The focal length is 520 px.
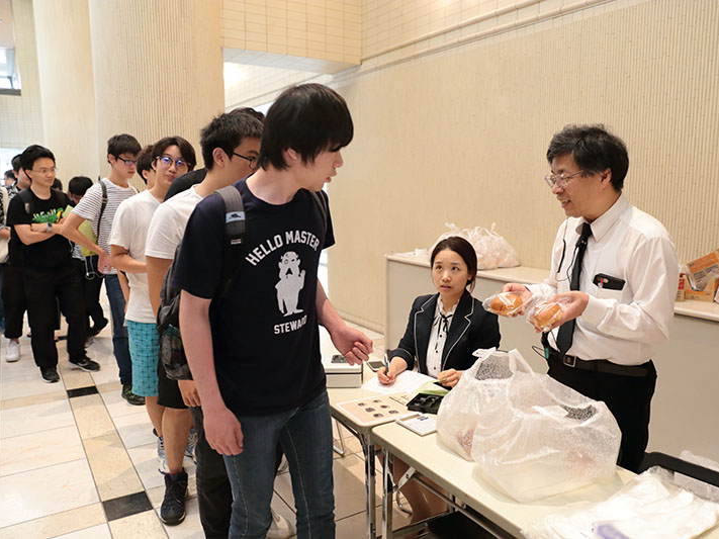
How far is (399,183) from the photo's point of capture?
5.41m

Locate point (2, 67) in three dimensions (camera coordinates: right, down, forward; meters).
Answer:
(-12.42, -7.04, 18.42)

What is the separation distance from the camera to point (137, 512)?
8.39 feet

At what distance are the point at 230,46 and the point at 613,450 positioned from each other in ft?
16.7

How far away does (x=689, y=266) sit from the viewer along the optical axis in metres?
2.94

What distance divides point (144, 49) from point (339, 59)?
2.02 metres

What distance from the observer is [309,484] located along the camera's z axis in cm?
151

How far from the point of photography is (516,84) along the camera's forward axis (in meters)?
4.07

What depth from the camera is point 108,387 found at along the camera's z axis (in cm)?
421

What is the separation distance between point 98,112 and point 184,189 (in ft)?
10.4

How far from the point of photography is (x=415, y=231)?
5247 mm

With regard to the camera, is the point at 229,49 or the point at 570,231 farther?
the point at 229,49

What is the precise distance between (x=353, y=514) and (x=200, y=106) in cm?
391

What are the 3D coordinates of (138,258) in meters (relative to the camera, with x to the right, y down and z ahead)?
(-1.12, -0.06, 2.67)

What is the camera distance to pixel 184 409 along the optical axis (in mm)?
2311

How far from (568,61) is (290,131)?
319 centimetres

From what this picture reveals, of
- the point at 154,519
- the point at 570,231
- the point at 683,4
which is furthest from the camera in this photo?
the point at 683,4

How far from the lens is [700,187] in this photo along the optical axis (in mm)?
3037

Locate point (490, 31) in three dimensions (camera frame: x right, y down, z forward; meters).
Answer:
(1.07, -1.94, 4.22)

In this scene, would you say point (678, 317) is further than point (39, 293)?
No

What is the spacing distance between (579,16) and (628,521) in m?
3.50

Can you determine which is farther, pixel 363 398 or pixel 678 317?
pixel 678 317

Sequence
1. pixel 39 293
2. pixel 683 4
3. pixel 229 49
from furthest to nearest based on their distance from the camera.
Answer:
pixel 229 49, pixel 39 293, pixel 683 4
